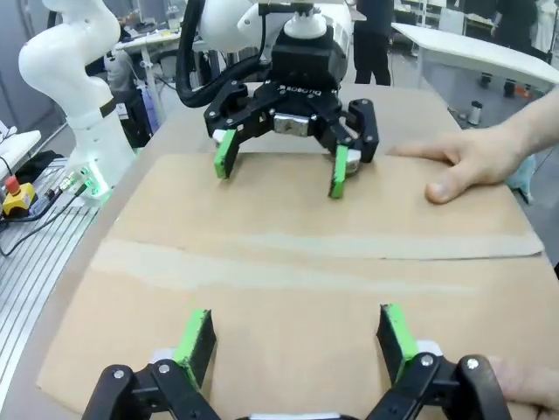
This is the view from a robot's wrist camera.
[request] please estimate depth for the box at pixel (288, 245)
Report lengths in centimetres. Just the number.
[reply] 19.8
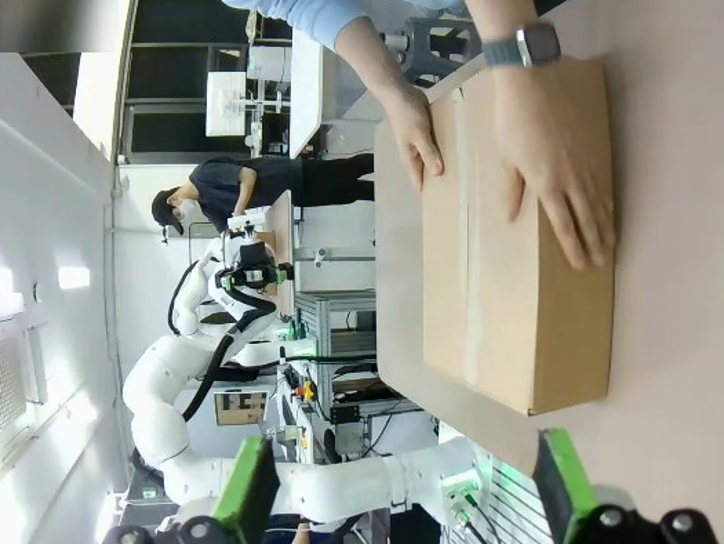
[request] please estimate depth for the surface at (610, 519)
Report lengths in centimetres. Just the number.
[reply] 8.9
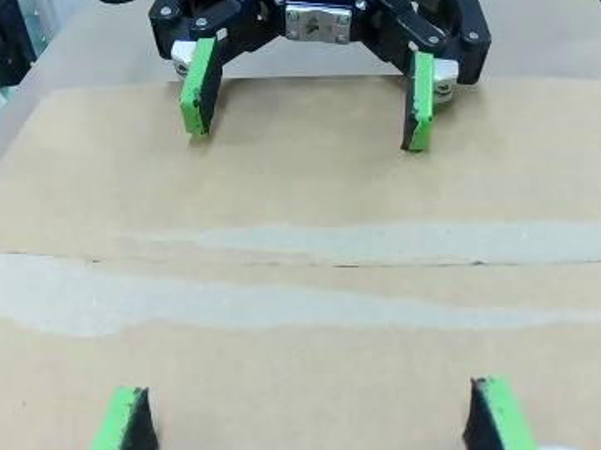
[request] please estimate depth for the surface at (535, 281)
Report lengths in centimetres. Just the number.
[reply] 17.7
